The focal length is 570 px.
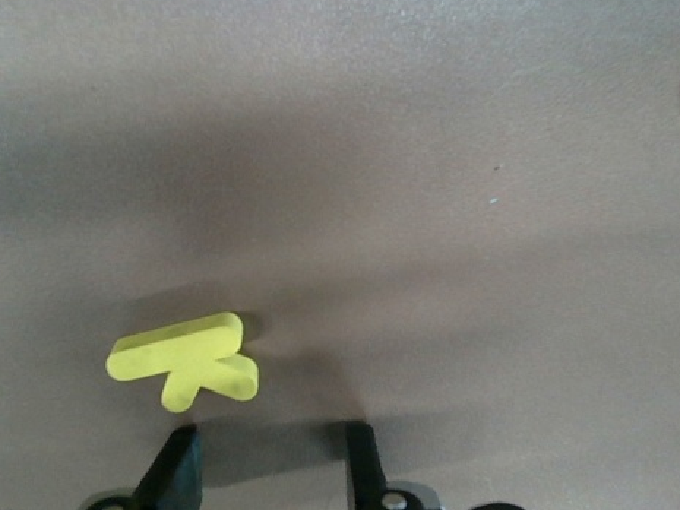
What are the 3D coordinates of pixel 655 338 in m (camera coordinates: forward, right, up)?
(0.156, 0.084, -0.022)

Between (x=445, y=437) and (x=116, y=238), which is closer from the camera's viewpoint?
(x=116, y=238)

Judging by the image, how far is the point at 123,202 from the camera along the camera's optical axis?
0.128 metres

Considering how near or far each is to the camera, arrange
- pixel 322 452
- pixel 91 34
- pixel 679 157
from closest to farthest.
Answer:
pixel 91 34, pixel 679 157, pixel 322 452

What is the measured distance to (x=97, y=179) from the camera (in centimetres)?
12.5

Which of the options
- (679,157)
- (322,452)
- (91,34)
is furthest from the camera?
(322,452)

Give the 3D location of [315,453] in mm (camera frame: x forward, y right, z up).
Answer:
(159, -7, -55)

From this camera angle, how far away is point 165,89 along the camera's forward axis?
4.73 inches

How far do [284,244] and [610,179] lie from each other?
80 mm

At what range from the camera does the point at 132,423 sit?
149 mm

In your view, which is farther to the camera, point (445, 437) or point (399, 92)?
point (445, 437)

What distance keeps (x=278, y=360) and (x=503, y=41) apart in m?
0.093

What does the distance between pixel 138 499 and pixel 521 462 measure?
0.107 meters

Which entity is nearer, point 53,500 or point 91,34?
point 91,34

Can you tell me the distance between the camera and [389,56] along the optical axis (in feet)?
0.403

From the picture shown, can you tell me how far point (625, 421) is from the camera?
0.542ft

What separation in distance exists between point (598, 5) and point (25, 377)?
162 millimetres

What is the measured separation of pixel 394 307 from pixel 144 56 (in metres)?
0.083

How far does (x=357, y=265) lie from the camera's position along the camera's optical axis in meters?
0.140

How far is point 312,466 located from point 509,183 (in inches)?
3.68

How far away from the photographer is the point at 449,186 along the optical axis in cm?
13.5

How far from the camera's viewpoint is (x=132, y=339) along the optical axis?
0.138m

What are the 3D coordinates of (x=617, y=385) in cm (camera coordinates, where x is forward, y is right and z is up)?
(16.1, 7.6, -3.6)
